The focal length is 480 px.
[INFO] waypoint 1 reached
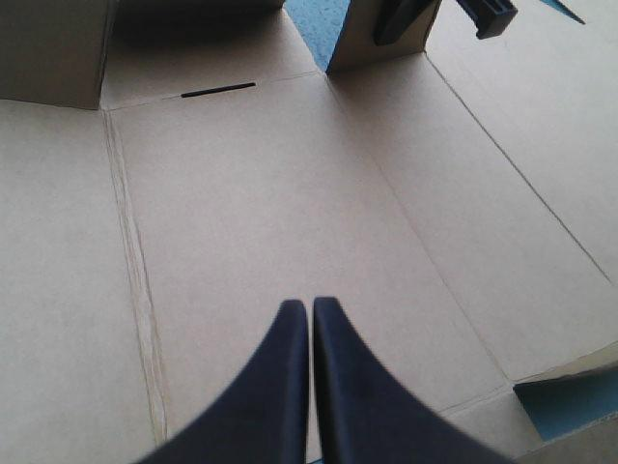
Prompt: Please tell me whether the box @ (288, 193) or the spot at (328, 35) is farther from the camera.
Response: The spot at (328, 35)

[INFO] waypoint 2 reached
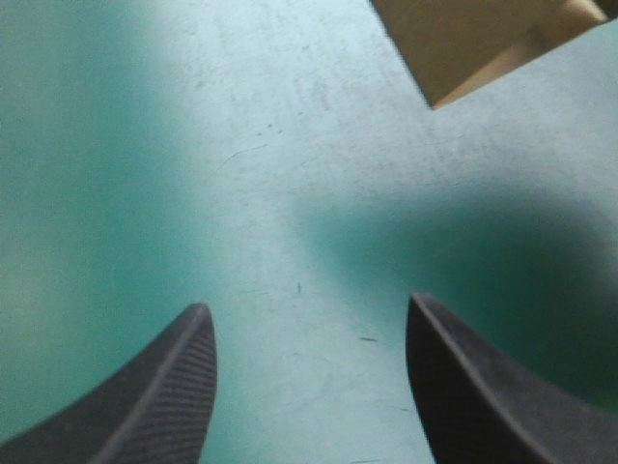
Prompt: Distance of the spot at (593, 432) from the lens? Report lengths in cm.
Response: Approx. 6.2 cm

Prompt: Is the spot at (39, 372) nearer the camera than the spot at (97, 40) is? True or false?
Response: True

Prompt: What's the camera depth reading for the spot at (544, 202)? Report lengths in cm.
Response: Approx. 35.5 cm

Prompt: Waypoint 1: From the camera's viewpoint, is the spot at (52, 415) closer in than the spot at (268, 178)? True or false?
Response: True

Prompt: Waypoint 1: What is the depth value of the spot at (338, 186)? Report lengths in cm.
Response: Approx. 33.7 cm

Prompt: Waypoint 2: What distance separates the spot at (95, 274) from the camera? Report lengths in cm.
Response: Approx. 29.6 cm

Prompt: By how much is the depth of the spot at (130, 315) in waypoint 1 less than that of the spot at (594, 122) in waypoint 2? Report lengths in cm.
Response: 14.7 cm

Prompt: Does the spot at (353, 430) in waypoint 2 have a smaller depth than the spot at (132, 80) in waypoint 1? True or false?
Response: True

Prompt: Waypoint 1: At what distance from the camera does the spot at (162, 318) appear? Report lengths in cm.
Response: Approx. 26.9 cm

